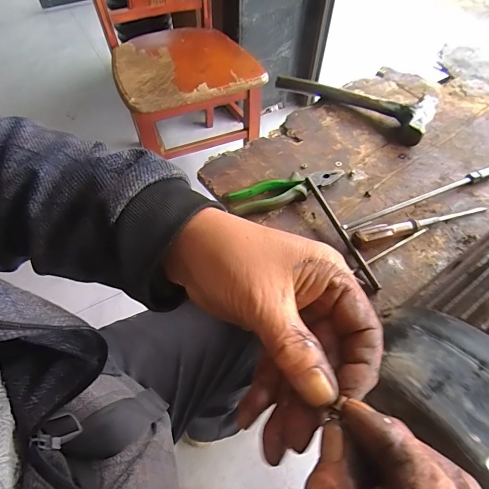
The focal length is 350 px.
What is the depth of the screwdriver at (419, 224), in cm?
51.1
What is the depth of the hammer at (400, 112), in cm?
67.6
